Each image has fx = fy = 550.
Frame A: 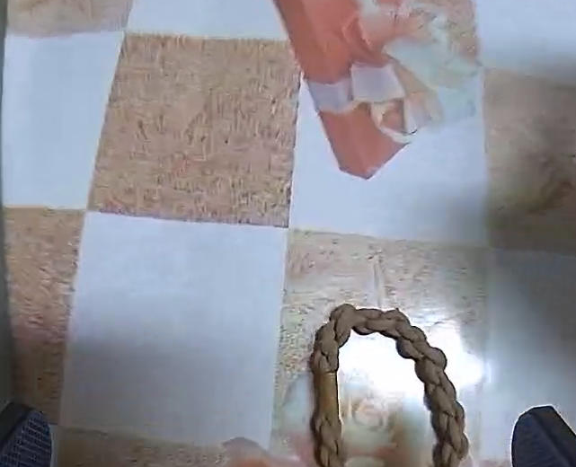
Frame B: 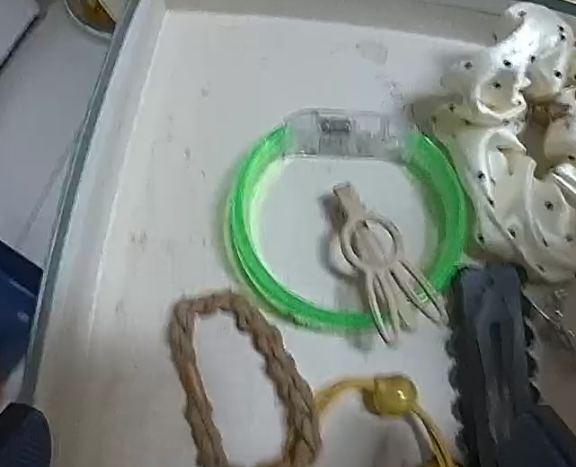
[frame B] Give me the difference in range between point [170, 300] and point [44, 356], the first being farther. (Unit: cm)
3.4 centimetres.
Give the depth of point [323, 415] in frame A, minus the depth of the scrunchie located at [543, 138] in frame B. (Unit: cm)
-3.0 centimetres.
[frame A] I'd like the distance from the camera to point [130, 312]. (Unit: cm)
15.9 centimetres.
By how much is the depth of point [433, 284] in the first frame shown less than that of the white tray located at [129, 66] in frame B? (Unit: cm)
2.8 centimetres.
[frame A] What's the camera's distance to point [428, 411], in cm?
15.4 centimetres.
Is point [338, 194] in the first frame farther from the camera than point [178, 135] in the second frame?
No.
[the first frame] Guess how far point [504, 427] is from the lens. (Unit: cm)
15.4 centimetres.
